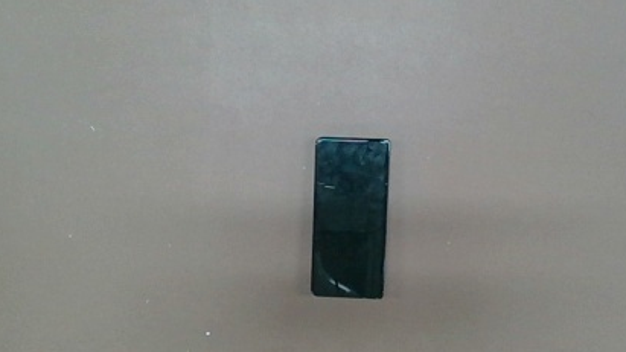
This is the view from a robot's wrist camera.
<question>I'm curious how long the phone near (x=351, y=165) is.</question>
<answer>15.5 centimeters</answer>
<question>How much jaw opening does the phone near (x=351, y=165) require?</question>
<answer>7.0 centimeters</answer>
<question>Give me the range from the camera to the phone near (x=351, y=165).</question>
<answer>57.4 centimeters</answer>
